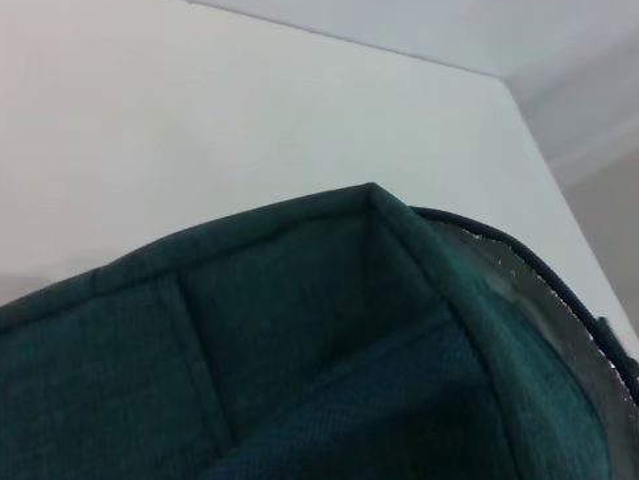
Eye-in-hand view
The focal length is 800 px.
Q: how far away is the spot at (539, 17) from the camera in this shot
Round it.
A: Approximately 80 centimeters
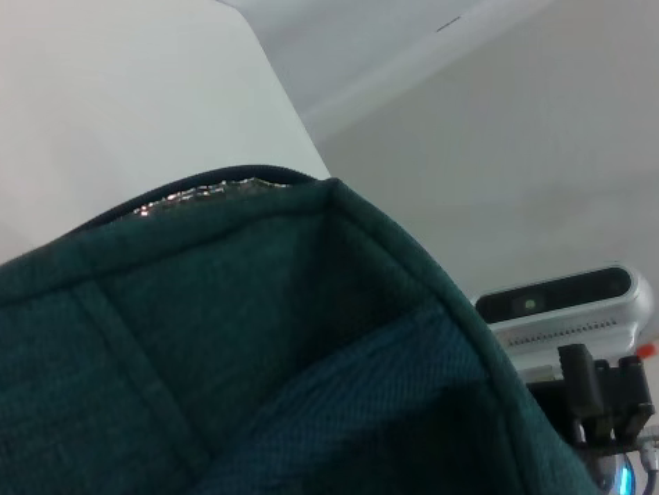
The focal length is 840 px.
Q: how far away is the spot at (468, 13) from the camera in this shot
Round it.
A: Approximately 122 centimeters
